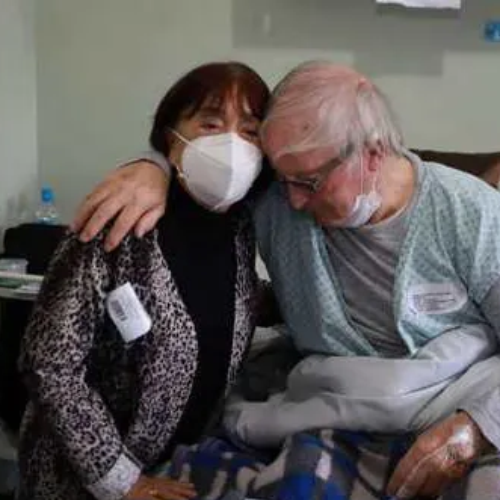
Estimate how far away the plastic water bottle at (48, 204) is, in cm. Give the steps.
Edges: (46, 185), (46, 223)
Real size ≈ 12.3 cm
Size in the image = 223 - 185 = 38 px
Focal length ≈ 850 px
Distance = focal length × real size / size in the image = 850 × 12.3 / 38 = 275.1 cm
